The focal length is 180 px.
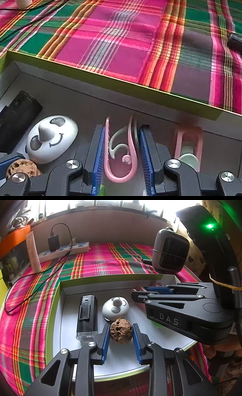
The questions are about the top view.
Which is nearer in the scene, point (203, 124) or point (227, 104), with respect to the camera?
point (203, 124)

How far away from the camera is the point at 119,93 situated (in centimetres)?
13.2

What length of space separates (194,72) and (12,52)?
18.3 cm

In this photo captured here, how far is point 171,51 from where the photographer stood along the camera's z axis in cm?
18.1

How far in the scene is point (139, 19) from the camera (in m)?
0.214

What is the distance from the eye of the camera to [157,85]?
0.158 meters

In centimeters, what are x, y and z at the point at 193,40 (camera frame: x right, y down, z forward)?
(8.3, -6.5, 18.4)

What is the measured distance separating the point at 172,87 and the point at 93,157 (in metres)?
0.099

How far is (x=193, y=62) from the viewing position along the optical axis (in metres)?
0.169

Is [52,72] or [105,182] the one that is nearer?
[105,182]

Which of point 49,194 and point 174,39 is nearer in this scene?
point 49,194

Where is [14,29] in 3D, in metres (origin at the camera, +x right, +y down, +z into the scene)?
(-0.177, -0.110, 0.240)

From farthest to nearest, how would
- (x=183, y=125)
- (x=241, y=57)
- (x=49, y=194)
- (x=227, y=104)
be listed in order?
(x=241, y=57) > (x=227, y=104) > (x=183, y=125) > (x=49, y=194)

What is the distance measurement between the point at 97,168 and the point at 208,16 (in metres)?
0.242

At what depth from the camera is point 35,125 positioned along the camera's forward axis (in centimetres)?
13.0

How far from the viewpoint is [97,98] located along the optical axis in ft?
0.502

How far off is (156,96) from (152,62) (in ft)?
0.217

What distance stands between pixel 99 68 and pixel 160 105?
7.8 cm

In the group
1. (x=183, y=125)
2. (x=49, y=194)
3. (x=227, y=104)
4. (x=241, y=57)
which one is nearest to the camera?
(x=49, y=194)

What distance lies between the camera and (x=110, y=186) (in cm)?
11.5

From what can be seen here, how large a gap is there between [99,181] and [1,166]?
0.079 m

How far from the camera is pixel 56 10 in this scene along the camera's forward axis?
0.830 feet

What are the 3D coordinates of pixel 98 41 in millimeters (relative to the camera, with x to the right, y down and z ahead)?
(-26, -64, 195)
